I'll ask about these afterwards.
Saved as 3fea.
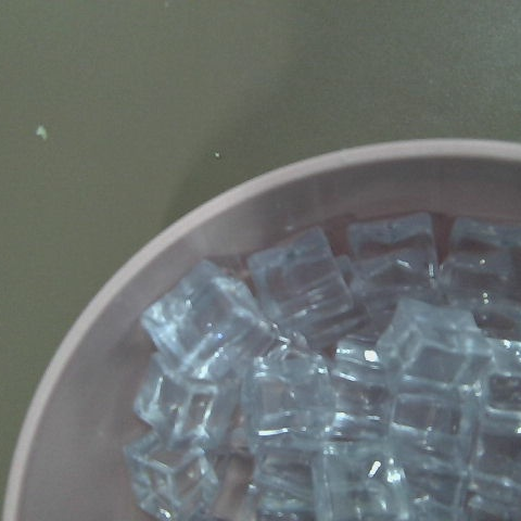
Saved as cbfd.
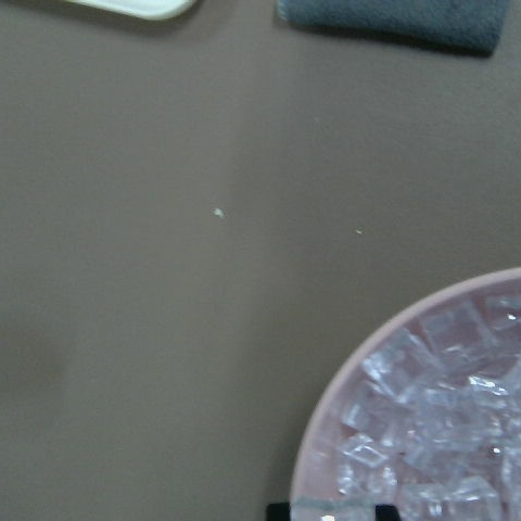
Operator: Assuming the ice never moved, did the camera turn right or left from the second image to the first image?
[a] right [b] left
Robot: a
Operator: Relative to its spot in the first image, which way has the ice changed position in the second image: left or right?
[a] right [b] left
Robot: a
